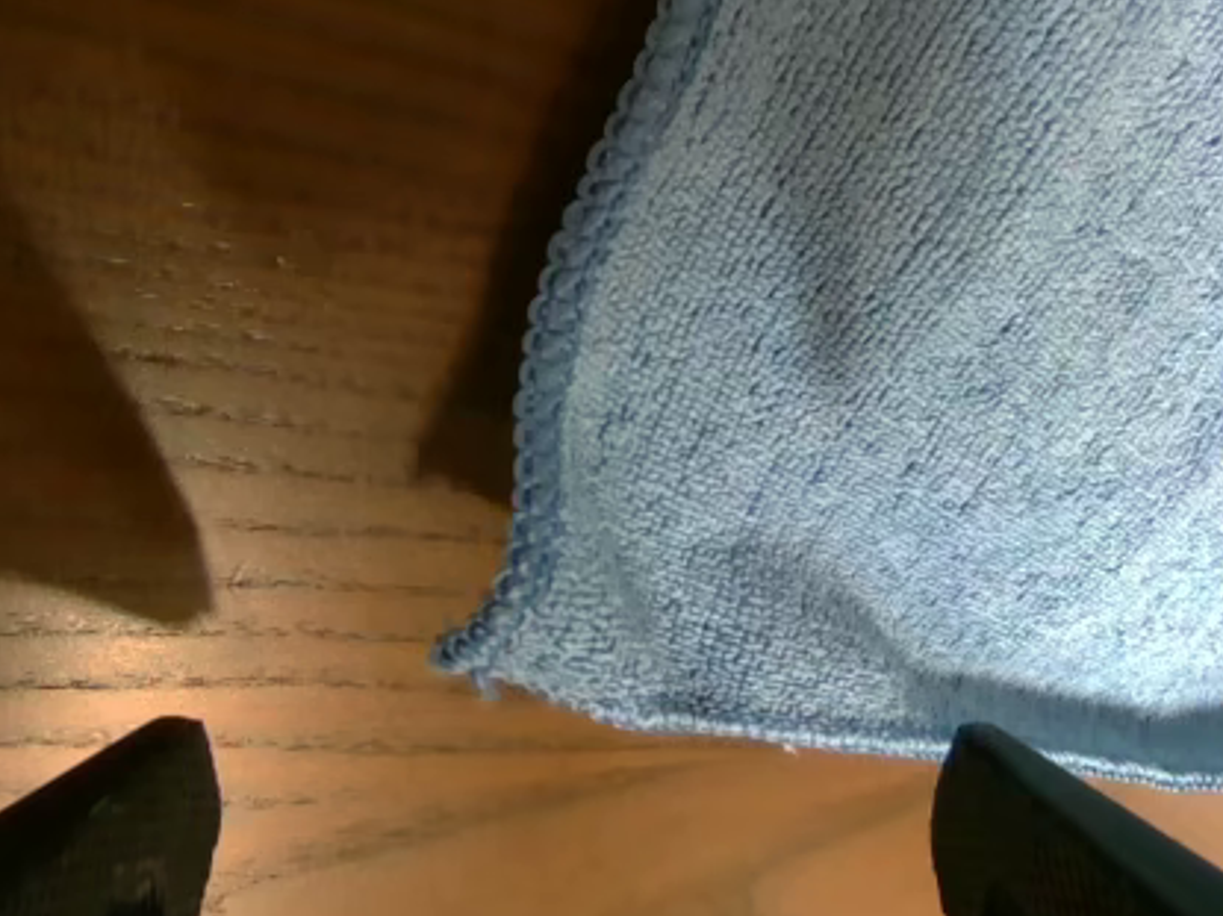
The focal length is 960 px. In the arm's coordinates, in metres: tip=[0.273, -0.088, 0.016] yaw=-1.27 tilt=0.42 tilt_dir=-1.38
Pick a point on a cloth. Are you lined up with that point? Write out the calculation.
Cloth: at (1009, 402)
Spot straight below the gripper: (458, 587)
Offset right in the picture ≈ 0.078 m
Offset up in the picture ≈ 0.016 m
Picture right, in the arm's axes = (cos(yaw), sin(yaw)) = (cos(-1.27), sin(-1.27)) = (0.296, -0.955)
Picture up, in the arm's axes = (-sin(yaw), cos(yaw)) = (0.955, 0.296)
Move = offset right * picture right + offset up * picture up = 0.078 * (0.296, -0.955) + 0.016 * (0.955, 0.296) = (0.038, -0.070) m
Goal = tip + move = (0.273, -0.088) + (0.038, -0.070) = (0.311, -0.158) m
Length of the move = sqrt(0.038^2 + (-0.070)^2) = 0.080 m
Lined up (within 0.02 m)? 0.080 >= 0.02, so no
